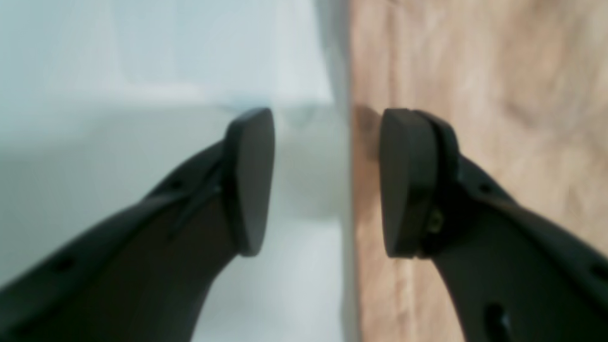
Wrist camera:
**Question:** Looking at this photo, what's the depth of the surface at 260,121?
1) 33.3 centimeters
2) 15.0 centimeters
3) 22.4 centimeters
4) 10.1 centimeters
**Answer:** 4

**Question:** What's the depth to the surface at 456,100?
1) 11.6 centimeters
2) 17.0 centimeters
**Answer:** 1

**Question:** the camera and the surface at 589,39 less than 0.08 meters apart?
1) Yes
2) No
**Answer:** 2

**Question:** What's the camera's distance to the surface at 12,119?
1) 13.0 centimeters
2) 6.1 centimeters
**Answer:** 1

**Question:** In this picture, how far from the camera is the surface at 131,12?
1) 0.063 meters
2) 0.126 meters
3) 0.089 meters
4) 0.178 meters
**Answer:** 2

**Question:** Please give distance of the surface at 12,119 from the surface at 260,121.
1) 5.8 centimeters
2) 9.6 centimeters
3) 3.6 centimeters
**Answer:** 2

